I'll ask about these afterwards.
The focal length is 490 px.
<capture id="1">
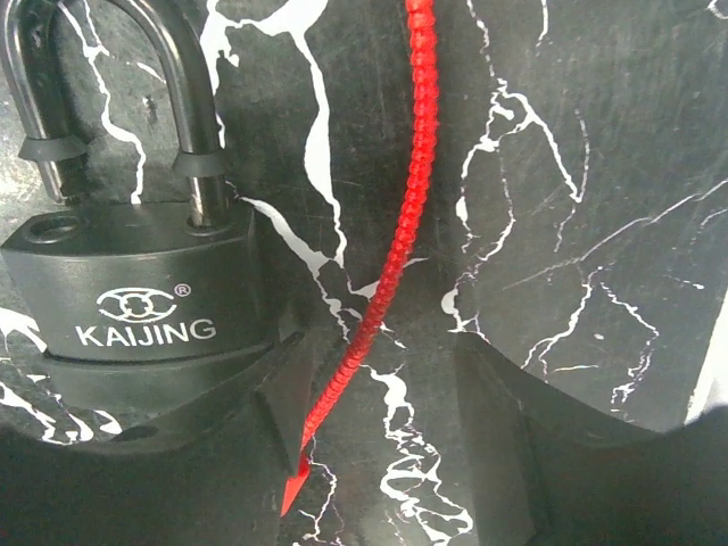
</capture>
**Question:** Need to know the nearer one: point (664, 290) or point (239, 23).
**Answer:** In this photo, of point (664, 290) and point (239, 23), the one closer to the camera is point (239, 23).

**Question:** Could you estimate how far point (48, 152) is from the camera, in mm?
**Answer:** Point (48, 152) appears at a camera distance of 110 millimeters.

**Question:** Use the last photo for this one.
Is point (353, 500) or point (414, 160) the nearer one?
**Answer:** Weighing point (353, 500) against point (414, 160) for camera distance, the nearer is point (414, 160).

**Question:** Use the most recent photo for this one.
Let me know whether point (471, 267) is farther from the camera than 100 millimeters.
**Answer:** Yes.

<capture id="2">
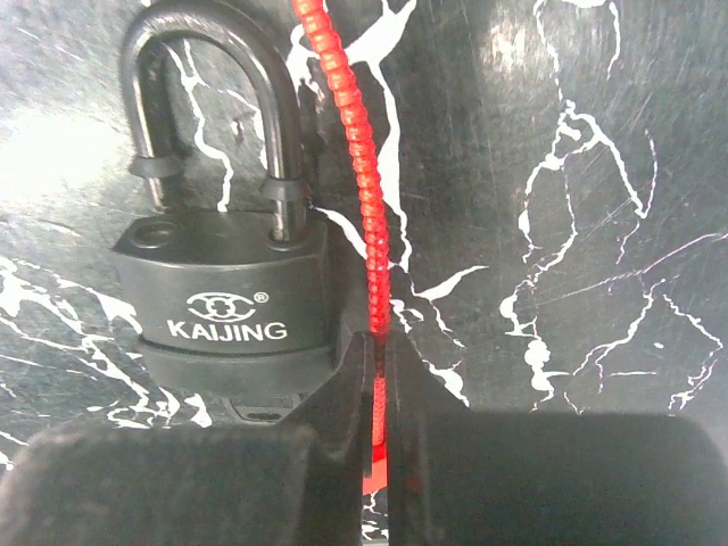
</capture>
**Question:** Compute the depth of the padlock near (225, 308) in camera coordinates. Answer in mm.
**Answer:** The estimated depth of the padlock near (225, 308) from the camera is 127 millimeters.

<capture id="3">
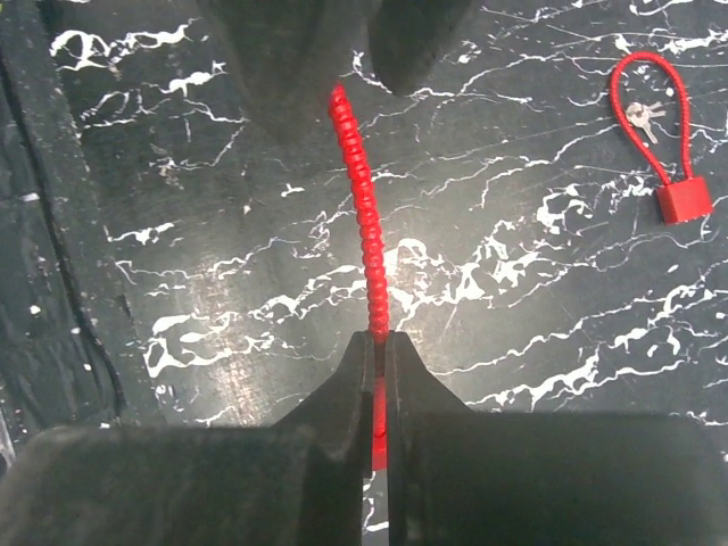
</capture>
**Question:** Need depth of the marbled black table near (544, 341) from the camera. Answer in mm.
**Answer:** The camera sees the marbled black table near (544, 341) at a depth of 380 millimeters.

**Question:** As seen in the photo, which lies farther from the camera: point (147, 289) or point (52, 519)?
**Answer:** Of point (147, 289) and point (52, 519), the one with the larger depth is point (147, 289).

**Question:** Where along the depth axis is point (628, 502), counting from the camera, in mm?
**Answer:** Point (628, 502) sits 29 millimeters from the camera.

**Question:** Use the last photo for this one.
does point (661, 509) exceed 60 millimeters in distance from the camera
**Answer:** No.

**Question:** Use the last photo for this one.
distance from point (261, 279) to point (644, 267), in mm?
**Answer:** The vector from point (261, 279) to point (644, 267) has a length of 301 millimeters.

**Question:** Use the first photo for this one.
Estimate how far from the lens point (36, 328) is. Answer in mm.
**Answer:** The estimated depth of point (36, 328) from the camera is 151 millimeters.

